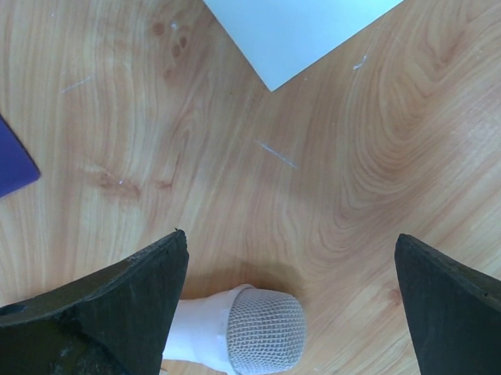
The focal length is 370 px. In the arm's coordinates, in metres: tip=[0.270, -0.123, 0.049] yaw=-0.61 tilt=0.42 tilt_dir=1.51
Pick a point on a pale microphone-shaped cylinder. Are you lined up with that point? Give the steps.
Pale microphone-shaped cylinder: pixel (238, 329)
Spot straight below the gripper: (309, 191)
Error right in the picture ≈ -0.027 m
Error up in the picture ≈ -0.063 m
Picture right, in the arm's axes = (cos(yaw), sin(yaw)) = (cos(-0.61), sin(-0.61)) = (0.820, -0.573)
Picture up, in the arm's axes = (-sin(yaw), cos(yaw)) = (0.573, 0.820)
Move = error right × picture right + error up × picture up = -0.027 × (0.820, -0.573) + (-0.063) × (0.573, 0.820) = (-0.058, -0.036) m
Goal = tip + move = (0.270, -0.123) + (-0.058, -0.036) = (0.212, -0.159) m
Length of the move = √((-0.058)² + (-0.036)²) = 0.068 m
Lined up (within 0.02 m)? 0.068 ≥ 0.02, so no
